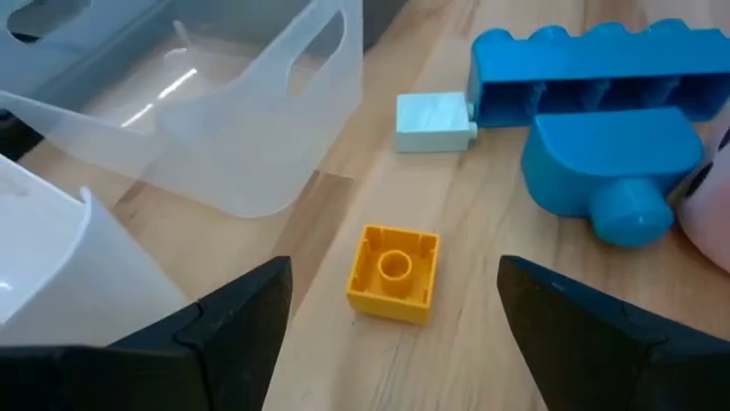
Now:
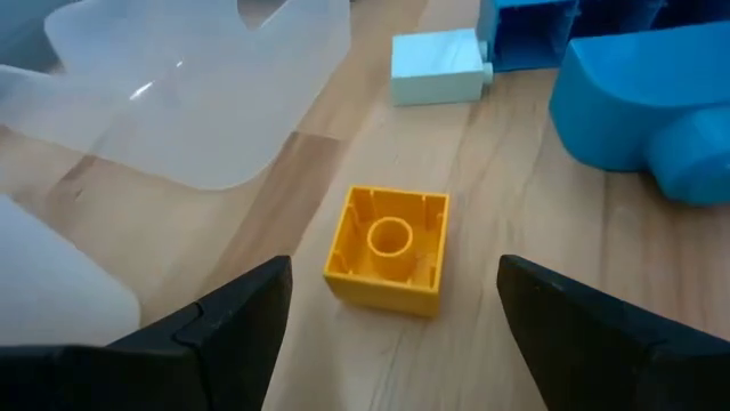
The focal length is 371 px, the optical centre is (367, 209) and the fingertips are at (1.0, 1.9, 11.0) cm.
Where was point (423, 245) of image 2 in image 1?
[419, 273]
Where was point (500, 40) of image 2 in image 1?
[483, 103]
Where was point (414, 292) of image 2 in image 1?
[412, 307]
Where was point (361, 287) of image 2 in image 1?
[373, 302]
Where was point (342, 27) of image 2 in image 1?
[354, 85]
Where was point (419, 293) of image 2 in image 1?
[415, 308]
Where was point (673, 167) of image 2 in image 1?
[605, 218]
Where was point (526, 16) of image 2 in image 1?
[504, 88]
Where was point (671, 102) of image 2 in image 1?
[605, 171]
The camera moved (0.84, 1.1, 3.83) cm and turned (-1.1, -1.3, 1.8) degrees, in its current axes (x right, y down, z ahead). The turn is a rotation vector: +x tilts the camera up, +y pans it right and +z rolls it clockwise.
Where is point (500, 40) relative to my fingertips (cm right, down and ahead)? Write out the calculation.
Match in image 1: (483, 103)
Lens distortion: small
Without the rotation = (483, 103) rotated by (1.1, 1.3, -1.8) degrees = (489, 91)
Parallax in y = 91 − 40 = 51 px
Pixels from centre = 91 − 209 = -118 px
Depth = (focal length × move down − pixels from centre × move ahead) / parallax = (371 × 1.1 − (-118) × 3.83) / 51 = (408.1 − (-451.94)) / 51 = 860.04 / 51 = 16.9 cm
Right of the camera = (x − centre x) × depth / focal length = (500 − 367) × 16.9 / 371 = 6.1 cm
Down from the camera = (y − centre y) × depth / focal length = (40 − 209) × 16.9 / 371 = -7.7 cm
Offset = (right, down, depth) − fingertips = (6.1, -7.7, 16.9) − (1.0, 1.9, 11.0) = (5.1, -9.6, 5.9) cm
Is that point where the fingertips would close? no
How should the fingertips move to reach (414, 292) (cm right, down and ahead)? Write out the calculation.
Match in image 1: (412, 307)
Lens distortion: small
Without the rotation = (412, 307) rotated by (1.1, 1.3, -1.8) degrees = (423, 298)
Parallax in x = 423 − 414 = 9 px, too small to triangulate
Depth by eye ≈ 9.8 cm
Right of the camera = (x − centre x) × depth / focal length = (414 − 367) × 9.8 / 371 = 1.2 cm
Down from the camera = (y − centre y) × depth / focal length = (292 − 209) × 9.8 / 371 = 2.2 cm
Offset = (right, down, depth) − fingertips = (1.2, 2.2, 9.8) − (1.0, 1.9, 11.0) = (0.2, 0.3, -1.2) cm
Is that point where the fingertips would close? yes
